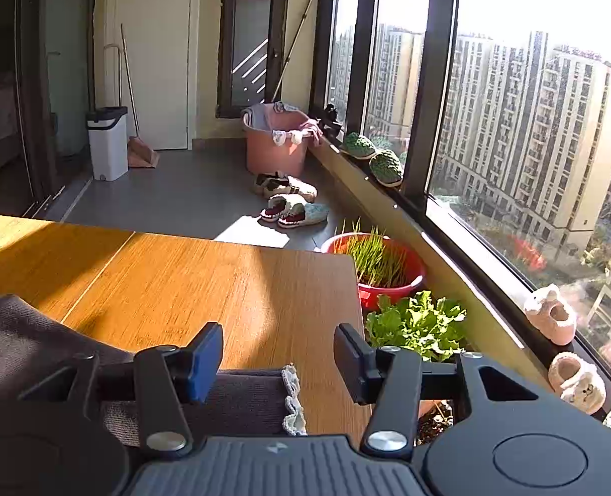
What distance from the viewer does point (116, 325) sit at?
29.0 centimetres

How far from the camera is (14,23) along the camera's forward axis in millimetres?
956

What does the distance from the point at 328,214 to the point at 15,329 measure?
4.705 ft

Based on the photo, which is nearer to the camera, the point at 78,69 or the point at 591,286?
the point at 591,286

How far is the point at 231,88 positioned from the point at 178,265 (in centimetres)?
219.1

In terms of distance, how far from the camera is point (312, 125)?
6.673 feet

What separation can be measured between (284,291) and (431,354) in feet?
1.991

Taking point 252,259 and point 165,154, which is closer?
point 252,259

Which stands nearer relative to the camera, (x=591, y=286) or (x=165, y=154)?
(x=591, y=286)

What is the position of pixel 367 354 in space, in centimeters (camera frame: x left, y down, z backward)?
(-1.7, 2.9, -9.8)

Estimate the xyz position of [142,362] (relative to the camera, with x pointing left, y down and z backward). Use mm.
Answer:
(39, 28, -81)

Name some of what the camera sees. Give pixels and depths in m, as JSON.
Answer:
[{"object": "white bin", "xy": [107, 144], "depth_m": 1.671}, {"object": "leafy plant", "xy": [418, 325], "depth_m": 0.896}, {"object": "pink tub", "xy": [278, 144], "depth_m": 1.856}, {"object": "table", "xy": [172, 274], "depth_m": 0.362}]

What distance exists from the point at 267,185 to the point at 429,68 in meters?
0.923

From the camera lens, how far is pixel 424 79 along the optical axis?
1.162 meters

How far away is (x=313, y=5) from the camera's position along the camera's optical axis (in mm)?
2073

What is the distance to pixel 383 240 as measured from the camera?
124.4 centimetres

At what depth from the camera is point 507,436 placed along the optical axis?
0.054 m

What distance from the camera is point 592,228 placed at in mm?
720
